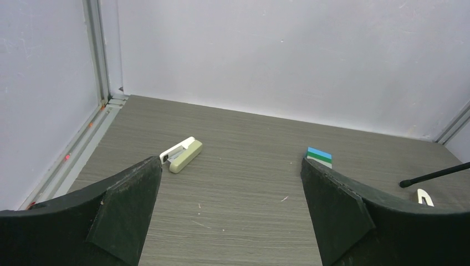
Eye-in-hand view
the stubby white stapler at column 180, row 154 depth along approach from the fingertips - 222 mm
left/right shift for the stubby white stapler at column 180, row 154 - Left 116 mm
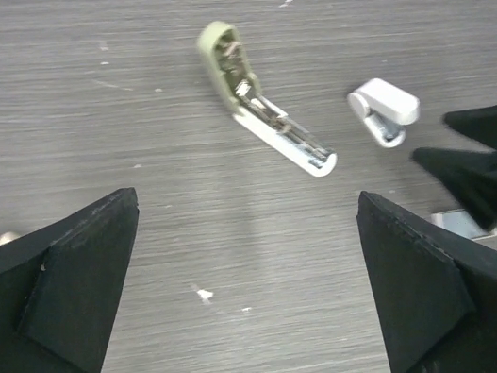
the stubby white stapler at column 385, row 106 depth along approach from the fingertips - 172 mm
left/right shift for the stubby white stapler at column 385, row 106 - Right 117 mm
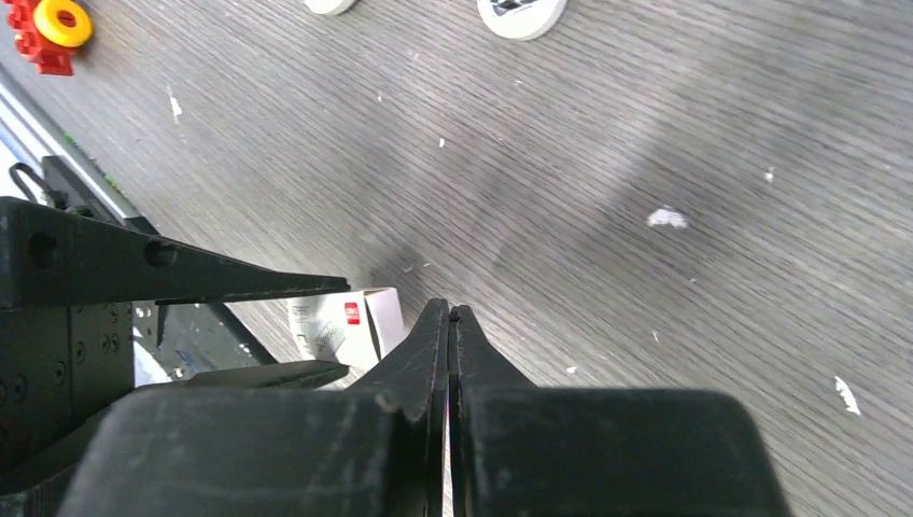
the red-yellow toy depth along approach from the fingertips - 219 mm
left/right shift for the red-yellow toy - Left 266 mm
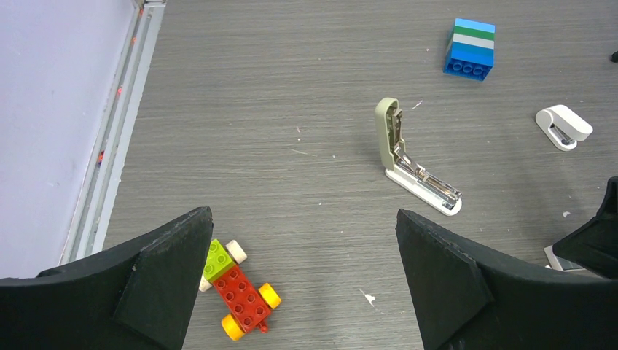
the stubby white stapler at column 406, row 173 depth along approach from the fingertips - 175 mm
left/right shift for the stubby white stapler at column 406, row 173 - Right 126 mm
